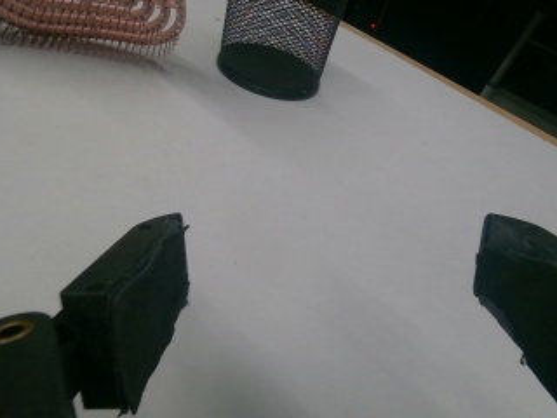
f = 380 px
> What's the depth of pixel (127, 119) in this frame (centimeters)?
By my estimate, pixel (127, 119) is 21.4 cm from the camera.
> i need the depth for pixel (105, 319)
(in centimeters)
Along the camera's viewing axis, pixel (105, 319) is 6.2 cm out.
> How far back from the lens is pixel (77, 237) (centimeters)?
The distance between the camera and pixel (77, 237) comes out to 15.2 cm.
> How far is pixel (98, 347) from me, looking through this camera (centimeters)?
From the lens, pixel (98, 347) is about 6.4 cm away.
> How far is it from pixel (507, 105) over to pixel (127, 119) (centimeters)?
A straight line from pixel (507, 105) to pixel (127, 119) would be 167.2 cm long.
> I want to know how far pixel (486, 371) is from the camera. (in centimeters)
The camera is separated from pixel (486, 371) by 15.4 cm.
